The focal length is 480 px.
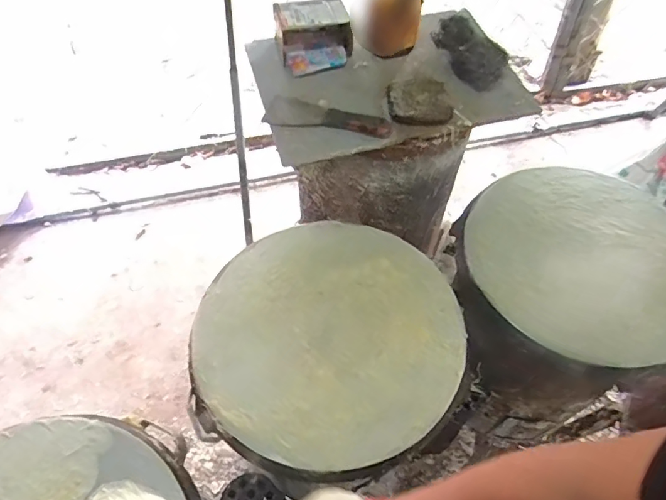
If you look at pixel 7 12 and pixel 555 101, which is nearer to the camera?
pixel 7 12

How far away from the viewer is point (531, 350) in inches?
28.58

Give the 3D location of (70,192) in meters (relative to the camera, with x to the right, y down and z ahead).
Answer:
(-1.034, -0.225, 1.917)

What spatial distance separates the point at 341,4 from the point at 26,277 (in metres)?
1.437

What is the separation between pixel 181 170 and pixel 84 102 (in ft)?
1.906

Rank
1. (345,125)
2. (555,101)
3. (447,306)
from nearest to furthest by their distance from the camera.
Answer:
(447,306), (345,125), (555,101)

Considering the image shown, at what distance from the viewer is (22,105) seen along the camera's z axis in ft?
6.764

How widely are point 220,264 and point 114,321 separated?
1.256ft

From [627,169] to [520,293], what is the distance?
0.828 m

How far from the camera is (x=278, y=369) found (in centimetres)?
65.6

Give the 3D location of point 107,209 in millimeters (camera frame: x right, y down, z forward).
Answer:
(-871, -155, 1874)

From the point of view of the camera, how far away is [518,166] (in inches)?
84.70

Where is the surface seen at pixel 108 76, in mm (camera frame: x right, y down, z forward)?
(-977, -751, 2125)

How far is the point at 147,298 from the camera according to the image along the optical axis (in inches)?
63.50

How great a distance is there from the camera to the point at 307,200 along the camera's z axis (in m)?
1.094

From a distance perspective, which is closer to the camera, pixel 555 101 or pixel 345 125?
pixel 345 125

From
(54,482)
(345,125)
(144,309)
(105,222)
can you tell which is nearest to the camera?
(54,482)

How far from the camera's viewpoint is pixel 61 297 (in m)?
1.645

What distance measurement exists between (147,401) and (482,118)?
1238mm

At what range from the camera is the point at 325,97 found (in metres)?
0.880

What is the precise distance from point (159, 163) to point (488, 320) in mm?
1707

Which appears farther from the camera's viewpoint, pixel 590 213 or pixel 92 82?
pixel 92 82

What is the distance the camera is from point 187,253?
5.617ft
